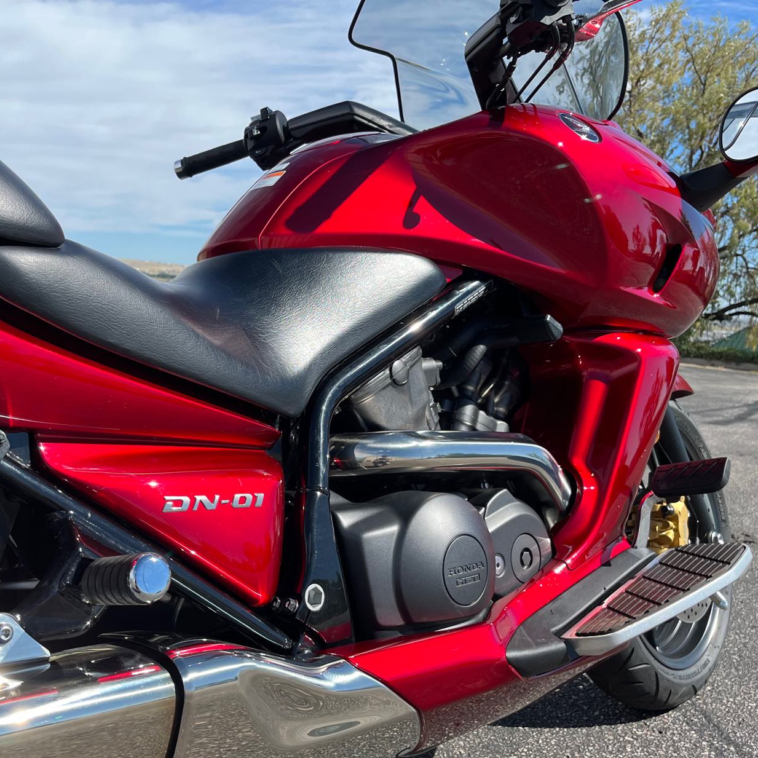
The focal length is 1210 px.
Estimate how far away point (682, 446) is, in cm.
171.0
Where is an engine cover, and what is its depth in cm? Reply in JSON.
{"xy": [414, 559], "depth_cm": 120.8}
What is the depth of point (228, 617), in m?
1.12
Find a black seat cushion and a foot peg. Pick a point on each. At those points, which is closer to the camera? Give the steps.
Black seat cushion: at (221, 310), depth ~ 119.3 cm
Foot peg: at (659, 595), depth ~ 140.4 cm
Depths: 119.3 < 140.4
Closer: black seat cushion
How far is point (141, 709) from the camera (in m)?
1.00
